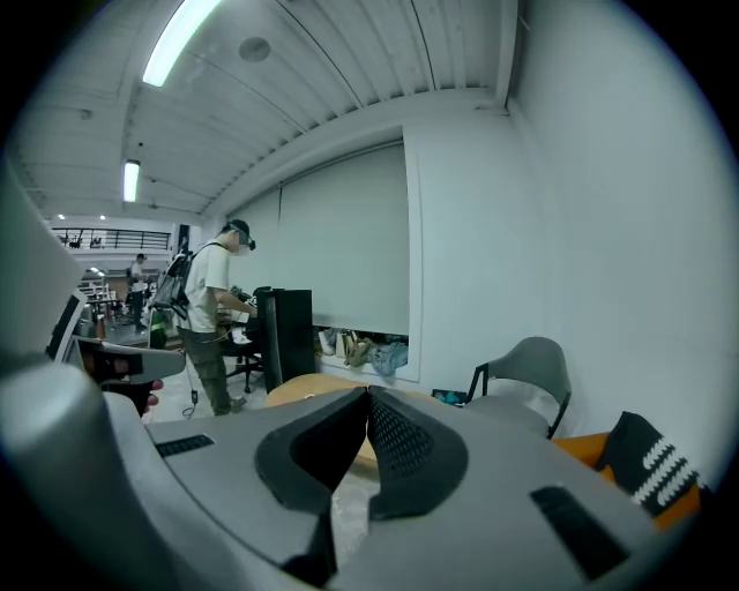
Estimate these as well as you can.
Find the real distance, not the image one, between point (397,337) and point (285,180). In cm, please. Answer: 254.7
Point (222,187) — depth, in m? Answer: 2.259
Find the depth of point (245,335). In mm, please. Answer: 1851
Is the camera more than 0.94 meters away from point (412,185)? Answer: yes
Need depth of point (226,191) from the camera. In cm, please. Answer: 232.4
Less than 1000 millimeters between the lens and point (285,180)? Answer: no
